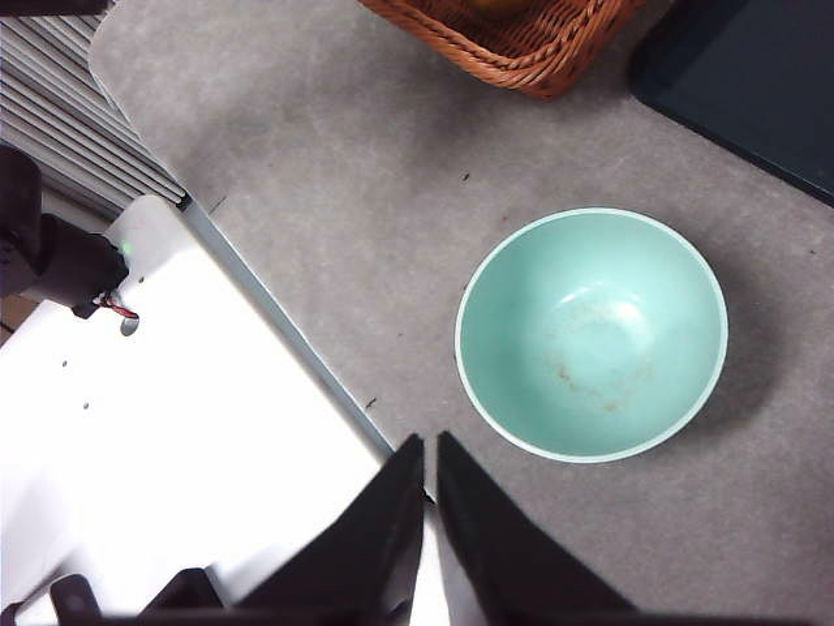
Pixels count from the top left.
What's the bowl at pixel (593, 334)'s width (cm)?
Answer:
12.1cm
What distance is there between the bowl at pixel (593, 334) and the dark tray at pixel (749, 85) (cm)?
Answer:
16.3cm
How far is the bowl at pixel (593, 334) from me, looking through this camera (cm)?
Answer:
31.7cm
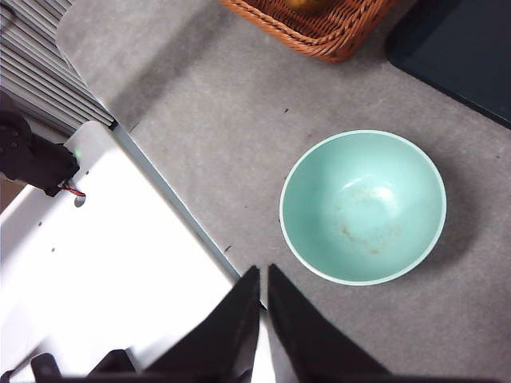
What distance is there between the dark flat tray at pixel (455, 52) and the bowl at pixel (364, 205) (cm)?
Answer:
16.3cm
How far is the bowl at pixel (364, 205) from me, looking through this camera (cm)?
Answer:
31.8cm
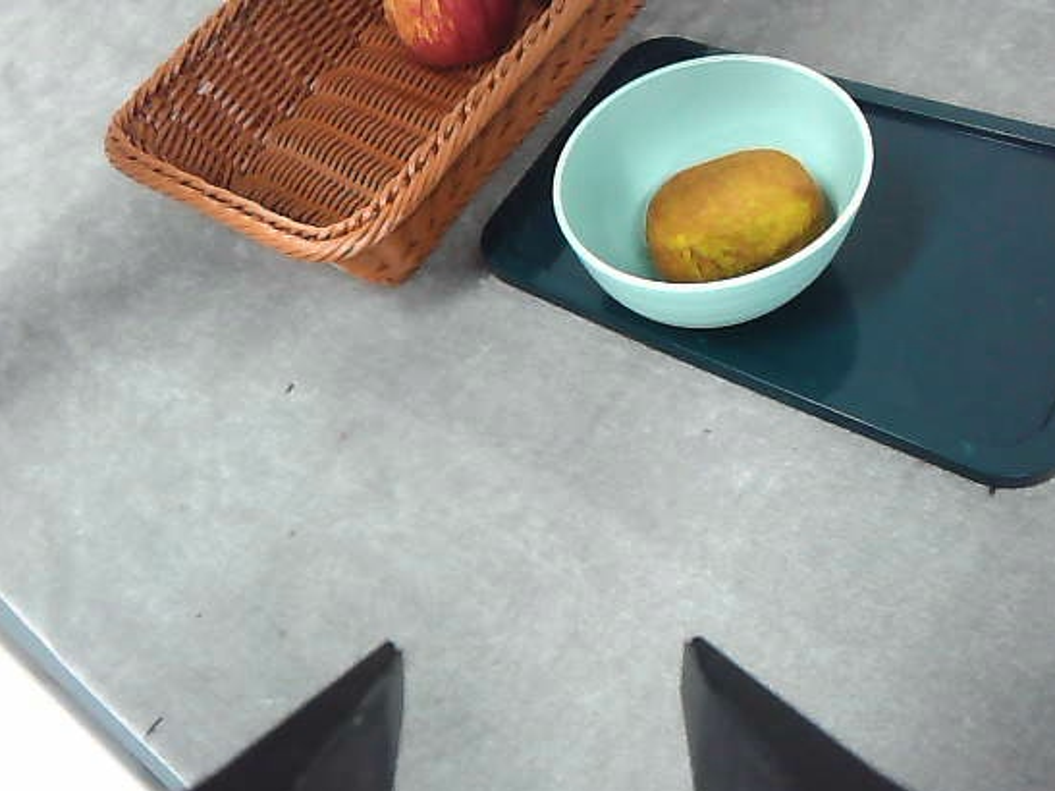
What distance is there between the plate at pixel (1005, 288) and the yellowish fruit at pixel (735, 215) (cm)?
Answer:
11.0cm
How far is the plate at pixel (1005, 288) from me, looking through this camera (cm)?
Answer:
34.2cm
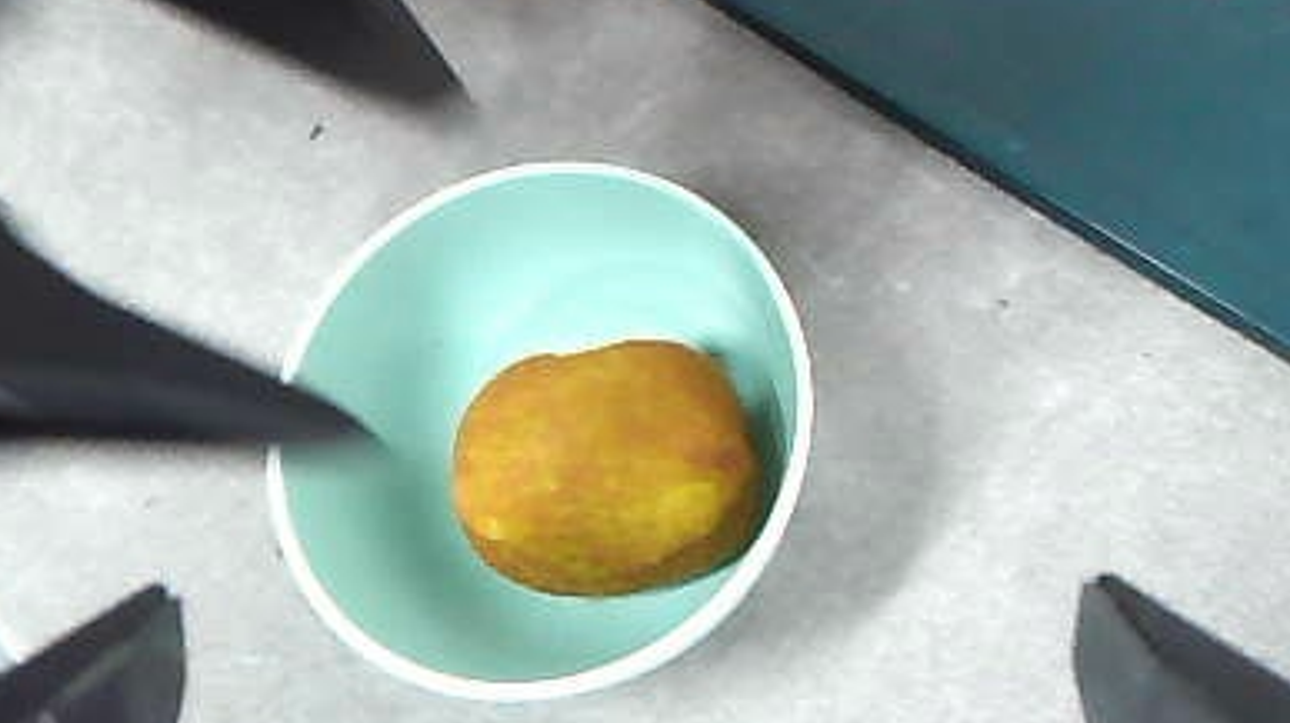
What distance is there between the teal-green bowl at pixel (411, 311) and the orange-brown fruit at pixel (605, 461) (cm)?
Answer:
7.0cm
How far is the teal-green bowl at pixel (411, 311) from me, looking through this camera (cm)?
Answer:
36.1cm
